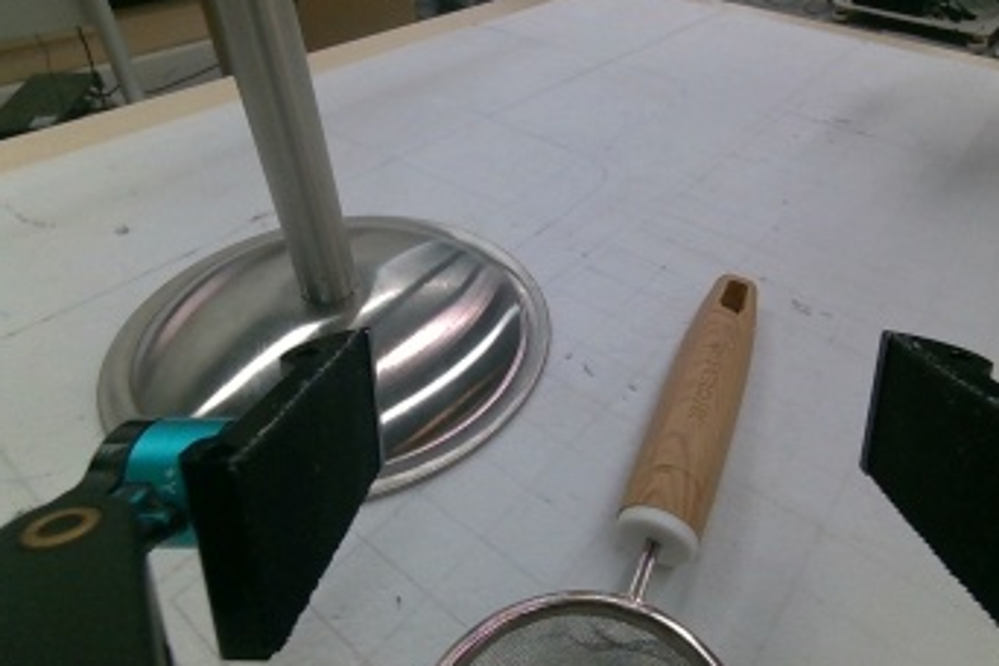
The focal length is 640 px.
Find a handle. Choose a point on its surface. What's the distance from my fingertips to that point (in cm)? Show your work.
Where the fingertips would meet: pixel (615, 375), depth: about 11.4 cm
Handle: pixel (676, 480), depth: about 15.9 cm
Ahead = object depth - fingertip depth = 15.9 - 11.4 = 4.5 cm
Right of the fingertips: about 1.9 cm
Down from the fingertips: about 2.9 cm
Straight-line distance = sqrt(ahead^2 + right^2 + down^2) = sqrt(4.5^2 + 1.9^2 + 2.9^2) = 5.7 cm
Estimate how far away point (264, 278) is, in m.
0.24
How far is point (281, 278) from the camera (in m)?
0.23
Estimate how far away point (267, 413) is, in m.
0.07
